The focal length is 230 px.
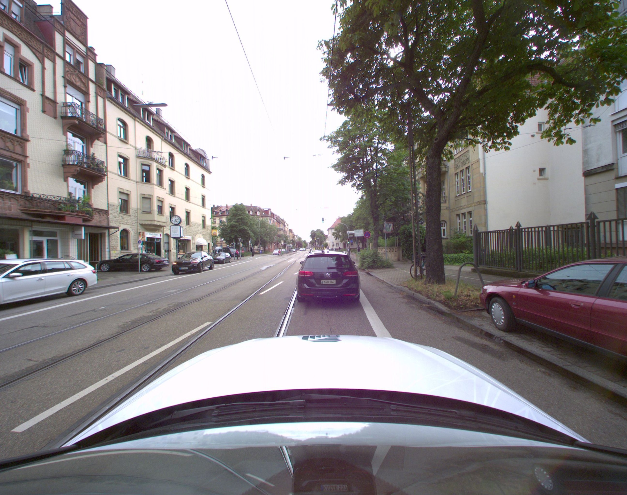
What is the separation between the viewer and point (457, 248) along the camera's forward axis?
21.1m

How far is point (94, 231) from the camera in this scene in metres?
19.1

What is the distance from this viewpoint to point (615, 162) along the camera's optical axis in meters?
11.0

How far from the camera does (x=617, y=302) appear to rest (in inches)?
107

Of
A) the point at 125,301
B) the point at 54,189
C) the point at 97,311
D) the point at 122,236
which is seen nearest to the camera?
the point at 97,311

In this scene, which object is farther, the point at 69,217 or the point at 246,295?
the point at 69,217

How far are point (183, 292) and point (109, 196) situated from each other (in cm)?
1863

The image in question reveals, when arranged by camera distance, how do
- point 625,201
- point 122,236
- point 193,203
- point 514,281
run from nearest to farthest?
1. point 514,281
2. point 625,201
3. point 122,236
4. point 193,203

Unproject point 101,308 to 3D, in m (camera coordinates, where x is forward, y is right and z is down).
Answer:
(6.68, -6.18, 1.76)

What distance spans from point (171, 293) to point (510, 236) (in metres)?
13.9

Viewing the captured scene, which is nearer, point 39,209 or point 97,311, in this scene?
point 97,311

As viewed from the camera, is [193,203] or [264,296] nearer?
[264,296]

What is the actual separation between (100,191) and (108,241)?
4.19m

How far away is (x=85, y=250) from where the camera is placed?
18.6 meters

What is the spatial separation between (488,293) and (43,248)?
24.8 meters

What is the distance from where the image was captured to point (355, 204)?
48.9 meters

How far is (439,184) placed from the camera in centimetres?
829

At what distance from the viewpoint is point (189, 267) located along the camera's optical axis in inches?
680

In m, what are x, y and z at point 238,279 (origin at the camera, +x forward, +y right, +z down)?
(12.22, -4.14, 1.73)

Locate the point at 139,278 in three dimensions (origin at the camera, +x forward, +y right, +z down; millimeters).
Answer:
(15069, -11444, 2055)

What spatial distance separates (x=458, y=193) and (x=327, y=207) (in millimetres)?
22313

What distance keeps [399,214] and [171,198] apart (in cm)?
2800

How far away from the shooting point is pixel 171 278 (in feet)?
48.5
